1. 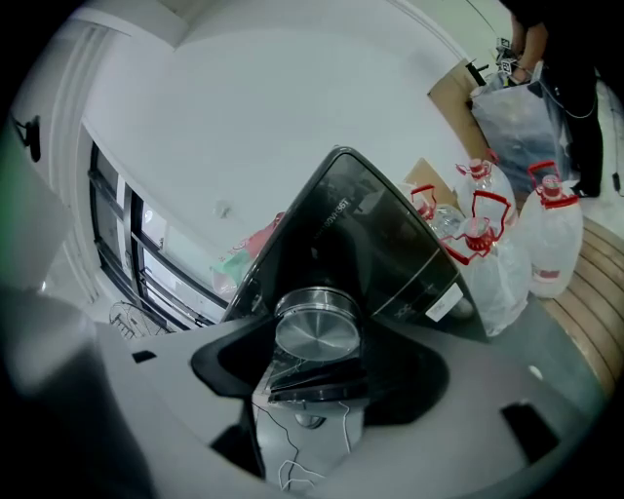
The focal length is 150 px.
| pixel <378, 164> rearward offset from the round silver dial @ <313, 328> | 61.2 centimetres |
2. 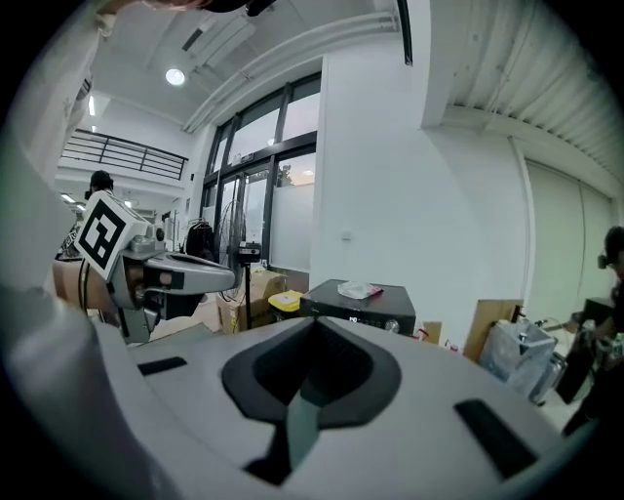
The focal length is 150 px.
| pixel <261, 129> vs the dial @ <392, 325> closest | the dial @ <392, 325> |
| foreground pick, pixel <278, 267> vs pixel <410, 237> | pixel <410, 237> |
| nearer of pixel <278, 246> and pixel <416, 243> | pixel <416, 243> |
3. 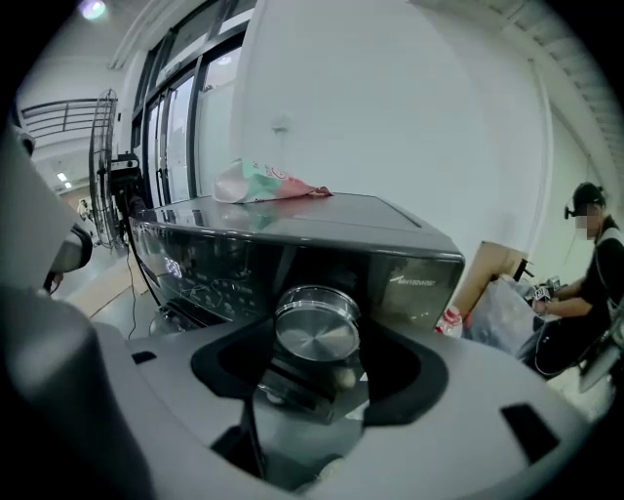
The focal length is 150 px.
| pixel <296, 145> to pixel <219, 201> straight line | 66.9 centimetres |
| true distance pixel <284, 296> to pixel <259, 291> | 2.1 centimetres |
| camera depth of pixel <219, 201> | 27.0 centimetres |
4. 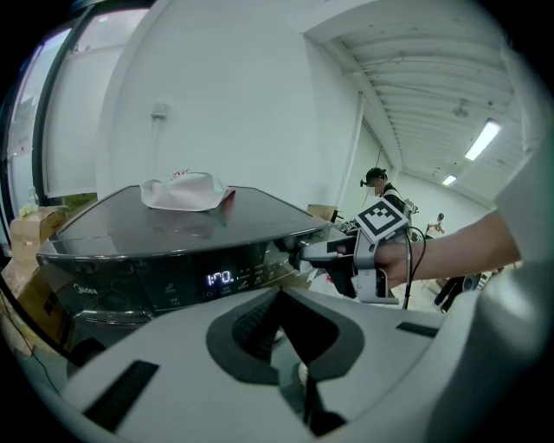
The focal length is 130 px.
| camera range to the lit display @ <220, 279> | 16.8 centimetres |
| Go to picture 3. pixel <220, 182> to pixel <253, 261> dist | 24.1 centimetres |
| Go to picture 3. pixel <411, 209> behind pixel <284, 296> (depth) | 59.6 centimetres |
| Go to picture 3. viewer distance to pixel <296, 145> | 73.2 centimetres |
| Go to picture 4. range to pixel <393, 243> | 15.5 centimetres |
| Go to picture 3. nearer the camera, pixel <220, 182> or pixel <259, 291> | pixel <259, 291> |
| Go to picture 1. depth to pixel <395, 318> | 11.3 centimetres |
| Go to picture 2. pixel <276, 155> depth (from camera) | 223.1 centimetres |
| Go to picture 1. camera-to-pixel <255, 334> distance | 6.6 centimetres |
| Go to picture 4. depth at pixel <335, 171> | 144.2 centimetres |
